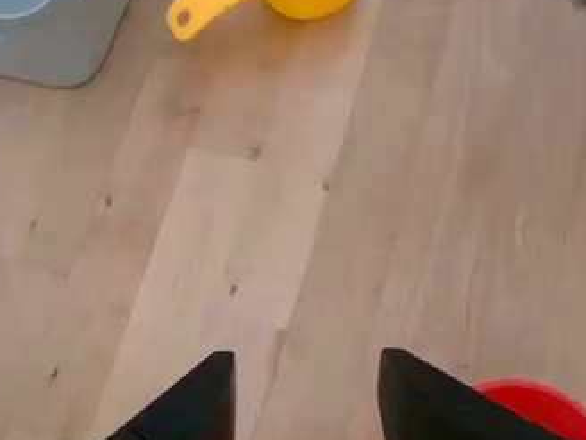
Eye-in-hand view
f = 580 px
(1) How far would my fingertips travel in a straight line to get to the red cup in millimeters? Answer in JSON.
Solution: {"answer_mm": 226}
